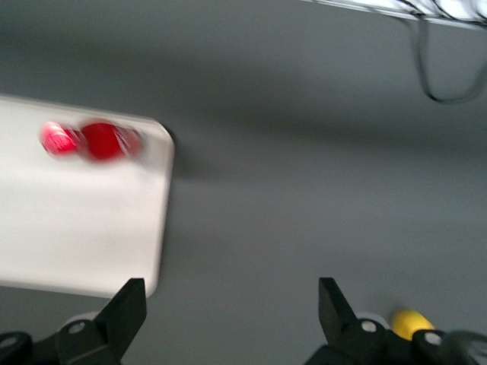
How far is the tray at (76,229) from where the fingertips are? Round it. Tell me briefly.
Distance from the fingertips to the tray at (76,229): 0.37 m.
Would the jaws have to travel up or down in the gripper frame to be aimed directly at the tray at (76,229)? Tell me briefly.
Move down.
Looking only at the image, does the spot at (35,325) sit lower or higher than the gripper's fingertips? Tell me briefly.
The spot at (35,325) is lower in the image.
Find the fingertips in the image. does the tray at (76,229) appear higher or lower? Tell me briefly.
In the image, the tray at (76,229) appears higher than the fingertips.
